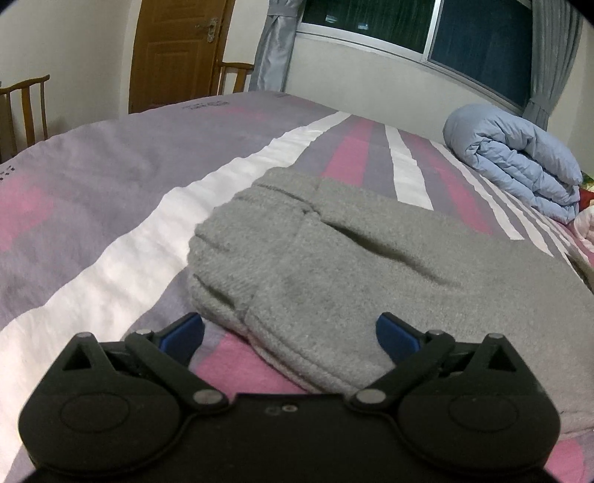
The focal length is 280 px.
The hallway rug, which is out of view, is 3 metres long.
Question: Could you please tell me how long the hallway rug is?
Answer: The hallway rug is 3 metres long.

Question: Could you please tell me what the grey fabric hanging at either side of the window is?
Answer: Curtains

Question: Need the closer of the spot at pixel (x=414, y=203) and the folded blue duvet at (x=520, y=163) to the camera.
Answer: The spot at pixel (x=414, y=203)

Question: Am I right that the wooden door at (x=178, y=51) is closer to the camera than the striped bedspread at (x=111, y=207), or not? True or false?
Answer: False

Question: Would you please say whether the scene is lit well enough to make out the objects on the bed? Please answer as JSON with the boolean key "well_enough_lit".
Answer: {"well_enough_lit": true}

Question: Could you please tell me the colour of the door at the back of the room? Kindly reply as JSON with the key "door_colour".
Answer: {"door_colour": "brown"}

